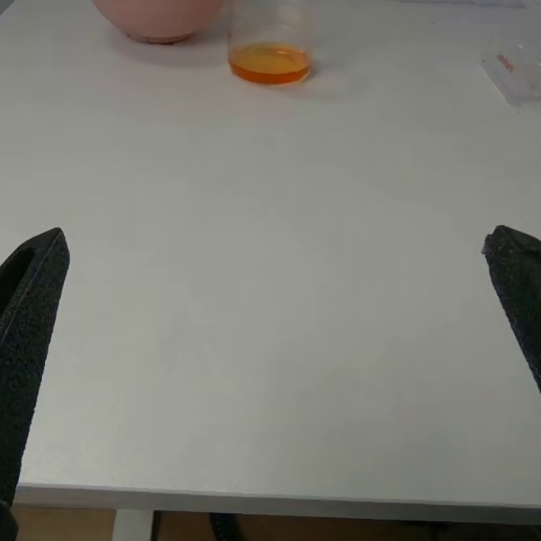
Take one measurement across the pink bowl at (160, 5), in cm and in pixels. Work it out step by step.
Physical size ≈ 11.6 cm
Edges: (95, 6), (222, 6)
Size in the image = 222 - 95 = 127 px
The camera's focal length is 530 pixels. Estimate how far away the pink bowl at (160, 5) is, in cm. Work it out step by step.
Depth = focal length × physical size / size in the image = 530 × 11.6 / 127 = 48.4 cm
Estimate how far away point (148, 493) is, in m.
0.205
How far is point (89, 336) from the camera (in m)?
0.257
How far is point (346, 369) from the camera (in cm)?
24.9
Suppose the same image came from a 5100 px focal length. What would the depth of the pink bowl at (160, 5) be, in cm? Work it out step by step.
Depth = focal length × physical size / size in the image = 5100 × 11.6 / 127 = 465.8 cm
